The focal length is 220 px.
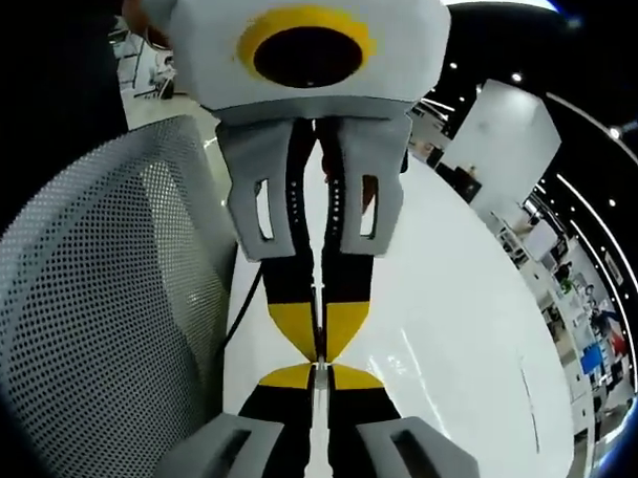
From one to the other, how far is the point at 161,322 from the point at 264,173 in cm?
12.8

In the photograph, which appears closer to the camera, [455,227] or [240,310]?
[240,310]

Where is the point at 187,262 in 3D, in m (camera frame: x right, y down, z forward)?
(-0.113, 0.019, 0.166)

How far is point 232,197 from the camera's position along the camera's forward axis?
92 mm

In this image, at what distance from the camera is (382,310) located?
0.893 ft

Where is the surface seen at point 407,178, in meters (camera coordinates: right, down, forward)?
(0.372, -0.259, 0.860)

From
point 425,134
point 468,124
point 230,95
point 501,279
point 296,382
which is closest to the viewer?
point 230,95

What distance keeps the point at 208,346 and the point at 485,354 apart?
1.429 feet

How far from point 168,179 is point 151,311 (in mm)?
101

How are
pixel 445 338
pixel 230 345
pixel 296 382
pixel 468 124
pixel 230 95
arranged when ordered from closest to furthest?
pixel 230 95, pixel 296 382, pixel 230 345, pixel 445 338, pixel 468 124

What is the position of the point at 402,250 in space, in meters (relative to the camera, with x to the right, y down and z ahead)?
(0.160, 0.020, 0.405)

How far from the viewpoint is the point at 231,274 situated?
239 millimetres

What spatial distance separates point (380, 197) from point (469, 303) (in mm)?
429

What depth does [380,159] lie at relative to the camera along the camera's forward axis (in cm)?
8.3

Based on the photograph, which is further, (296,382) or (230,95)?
(296,382)

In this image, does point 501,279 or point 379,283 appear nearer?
point 379,283

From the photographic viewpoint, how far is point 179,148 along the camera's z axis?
5.95 inches

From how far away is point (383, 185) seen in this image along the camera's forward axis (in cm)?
8.7

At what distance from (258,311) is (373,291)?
0.520 ft

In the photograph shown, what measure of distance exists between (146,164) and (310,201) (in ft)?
0.990

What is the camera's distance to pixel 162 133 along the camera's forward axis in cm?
12.6

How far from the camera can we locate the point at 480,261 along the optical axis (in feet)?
1.875

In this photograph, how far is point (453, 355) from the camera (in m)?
0.253
